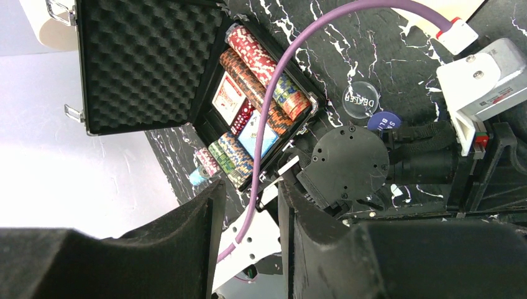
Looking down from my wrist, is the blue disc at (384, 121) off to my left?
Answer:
no
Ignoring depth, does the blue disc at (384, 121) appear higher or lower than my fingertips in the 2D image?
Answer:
higher
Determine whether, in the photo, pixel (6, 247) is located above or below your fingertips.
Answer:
below
